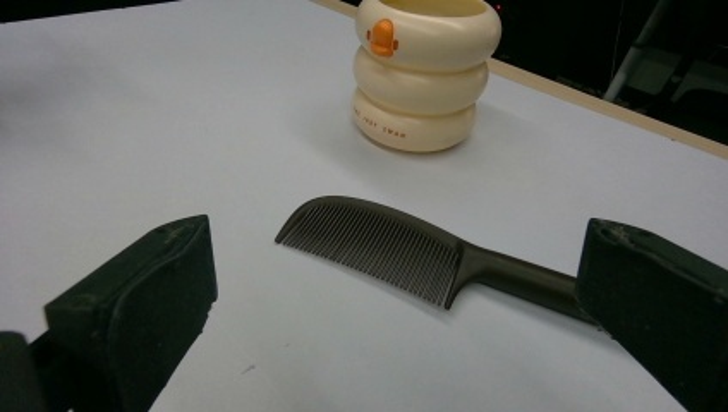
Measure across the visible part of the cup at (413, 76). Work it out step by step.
True size ~ 9.5 cm
Edges: (354, 76), (486, 76)
Size in the image = 486 - 354 = 132 px
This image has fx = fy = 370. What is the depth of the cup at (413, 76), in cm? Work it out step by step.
Depth = focal length * true size / size in the image = 370 * 9.5 / 132 = 26.6 cm
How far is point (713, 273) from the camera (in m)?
0.064
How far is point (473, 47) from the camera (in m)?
0.238
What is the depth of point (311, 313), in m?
0.185
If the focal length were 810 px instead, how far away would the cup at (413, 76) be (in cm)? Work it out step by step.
Depth = focal length * true size / size in the image = 810 * 9.5 / 132 = 58.3 cm
